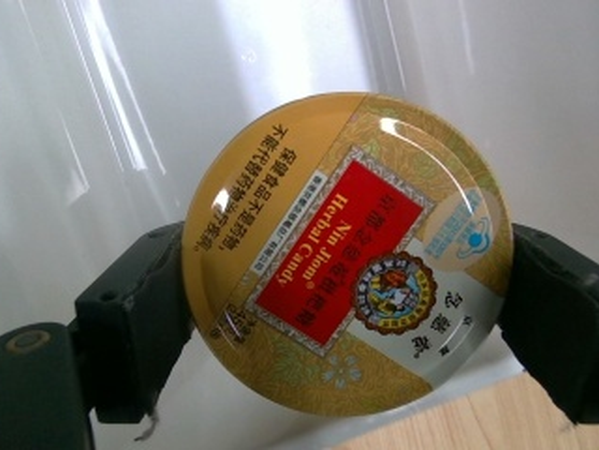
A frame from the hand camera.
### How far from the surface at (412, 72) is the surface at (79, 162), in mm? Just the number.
172

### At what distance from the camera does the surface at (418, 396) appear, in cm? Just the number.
8.6

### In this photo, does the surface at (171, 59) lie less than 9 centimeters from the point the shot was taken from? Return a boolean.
false

